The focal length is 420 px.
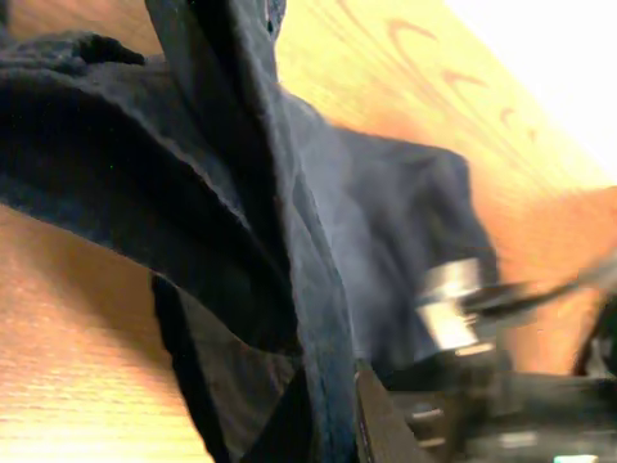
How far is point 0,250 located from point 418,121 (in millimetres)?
373

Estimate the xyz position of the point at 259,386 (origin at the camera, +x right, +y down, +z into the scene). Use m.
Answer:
(-0.031, 0.098, 0.266)

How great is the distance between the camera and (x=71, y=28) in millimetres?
240

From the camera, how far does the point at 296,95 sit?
33.6 centimetres

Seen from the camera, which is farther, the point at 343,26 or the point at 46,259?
the point at 343,26

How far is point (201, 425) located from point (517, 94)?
24.05 inches

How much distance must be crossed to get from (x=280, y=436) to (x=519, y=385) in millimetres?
222

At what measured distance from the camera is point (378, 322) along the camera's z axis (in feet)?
1.167

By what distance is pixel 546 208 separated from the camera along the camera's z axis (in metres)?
0.628

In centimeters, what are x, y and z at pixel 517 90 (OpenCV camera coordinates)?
(31.6, -21.3, 60.9)

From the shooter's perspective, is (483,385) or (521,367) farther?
(521,367)

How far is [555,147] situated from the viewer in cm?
68.2

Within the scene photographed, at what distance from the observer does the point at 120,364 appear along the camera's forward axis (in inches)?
9.22

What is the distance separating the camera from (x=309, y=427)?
65mm

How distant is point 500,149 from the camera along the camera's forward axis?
1.813 feet

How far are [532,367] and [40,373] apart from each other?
0.550 m

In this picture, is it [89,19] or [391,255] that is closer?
[89,19]
